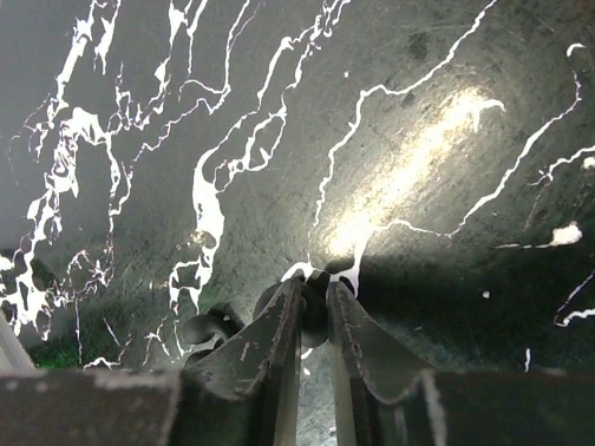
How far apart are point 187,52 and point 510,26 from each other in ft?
0.369

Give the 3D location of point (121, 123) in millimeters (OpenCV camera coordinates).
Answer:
(-75, -42, 200)

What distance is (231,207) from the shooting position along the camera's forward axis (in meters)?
0.172

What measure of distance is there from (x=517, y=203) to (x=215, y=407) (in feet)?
0.333

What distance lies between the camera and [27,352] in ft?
0.913

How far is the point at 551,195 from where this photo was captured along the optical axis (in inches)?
4.43

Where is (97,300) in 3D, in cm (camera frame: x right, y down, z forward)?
(-9.8, 3.8, 23.0)

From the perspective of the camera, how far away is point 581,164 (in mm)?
108

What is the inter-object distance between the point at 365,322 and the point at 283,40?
95mm

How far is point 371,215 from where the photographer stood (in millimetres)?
141

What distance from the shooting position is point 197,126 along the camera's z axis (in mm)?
175

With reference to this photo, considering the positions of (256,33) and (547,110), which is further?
(256,33)

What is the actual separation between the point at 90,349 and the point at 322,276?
0.151 m

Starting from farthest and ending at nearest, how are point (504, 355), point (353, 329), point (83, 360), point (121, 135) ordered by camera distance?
1. point (83, 360)
2. point (121, 135)
3. point (504, 355)
4. point (353, 329)

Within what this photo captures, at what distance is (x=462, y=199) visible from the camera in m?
0.125

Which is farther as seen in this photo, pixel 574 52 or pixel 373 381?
pixel 574 52

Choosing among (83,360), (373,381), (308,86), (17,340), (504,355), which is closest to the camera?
(373,381)

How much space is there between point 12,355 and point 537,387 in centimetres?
33.4

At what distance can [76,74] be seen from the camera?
21.2cm

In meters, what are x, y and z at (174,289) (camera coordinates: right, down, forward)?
(-0.052, 0.028, 0.196)

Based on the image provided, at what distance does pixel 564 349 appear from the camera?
11.6 cm

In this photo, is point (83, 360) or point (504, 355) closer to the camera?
point (504, 355)

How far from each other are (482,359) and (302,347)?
6.2 cm
